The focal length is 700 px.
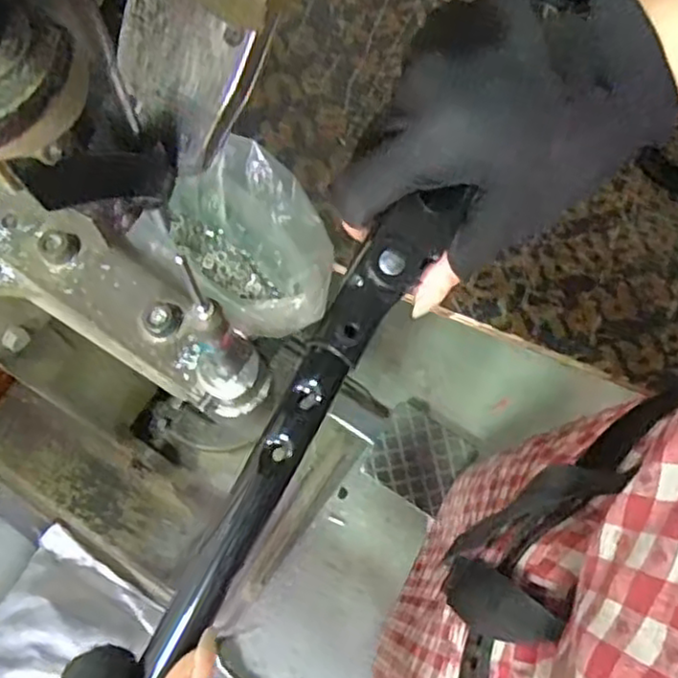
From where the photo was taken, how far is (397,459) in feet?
3.605

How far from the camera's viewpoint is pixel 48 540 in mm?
1129

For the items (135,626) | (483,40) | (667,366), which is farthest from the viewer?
(135,626)

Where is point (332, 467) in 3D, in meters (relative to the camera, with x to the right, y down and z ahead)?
(-0.011, 0.226, 1.231)

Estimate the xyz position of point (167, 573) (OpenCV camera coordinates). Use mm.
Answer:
(-264, 360, 1079)

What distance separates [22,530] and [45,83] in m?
1.246

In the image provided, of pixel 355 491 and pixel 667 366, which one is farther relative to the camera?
pixel 355 491

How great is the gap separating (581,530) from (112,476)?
3.014 ft

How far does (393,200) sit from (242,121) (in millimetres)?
371

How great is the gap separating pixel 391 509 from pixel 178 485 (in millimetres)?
368

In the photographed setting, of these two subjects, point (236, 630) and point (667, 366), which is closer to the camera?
point (667, 366)

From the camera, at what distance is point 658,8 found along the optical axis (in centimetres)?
25.1

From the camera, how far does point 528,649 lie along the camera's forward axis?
321 mm

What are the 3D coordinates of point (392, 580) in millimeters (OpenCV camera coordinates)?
(90, 409, 1187)

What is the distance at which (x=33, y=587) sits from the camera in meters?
1.075

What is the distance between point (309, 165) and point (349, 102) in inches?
2.91

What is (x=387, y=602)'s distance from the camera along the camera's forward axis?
3.873 feet

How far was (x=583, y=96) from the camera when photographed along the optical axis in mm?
251

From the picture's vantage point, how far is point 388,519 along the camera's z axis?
1.217 metres

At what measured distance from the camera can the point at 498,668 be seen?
1.073 feet

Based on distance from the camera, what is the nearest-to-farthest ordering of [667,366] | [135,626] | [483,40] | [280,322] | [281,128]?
[483,40] < [280,322] < [667,366] < [281,128] < [135,626]

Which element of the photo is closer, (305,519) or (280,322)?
(280,322)
